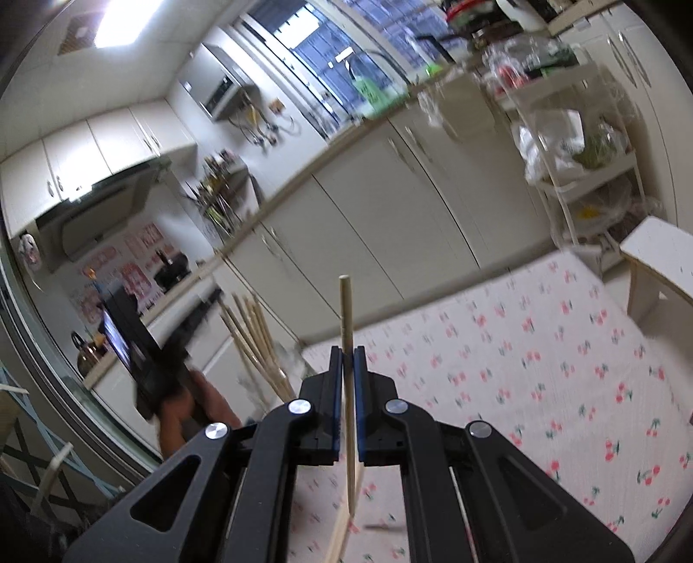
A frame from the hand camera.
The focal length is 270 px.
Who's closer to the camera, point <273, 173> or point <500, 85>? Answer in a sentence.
I'd say point <500, 85>.
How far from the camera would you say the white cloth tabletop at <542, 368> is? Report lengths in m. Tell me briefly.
Roughly 0.182 metres.
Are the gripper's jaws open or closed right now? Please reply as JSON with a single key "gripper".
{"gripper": "closed"}
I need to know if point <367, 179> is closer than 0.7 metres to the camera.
no
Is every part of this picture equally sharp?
No, the dark device and the hand on the left are blurred, while the gripper's jaws look fairly crisp.
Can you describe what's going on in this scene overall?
A black two-jawed gripper holds a thin wooden stick upright above a table covered in a white cloth with a red cherry-like print. On the left, a hand holds a blurry dark device near a bundle of similar sticks. Behind them is a tilted view of a kitchen with white cabinets, a window and a rolling rack holding plastic bags.
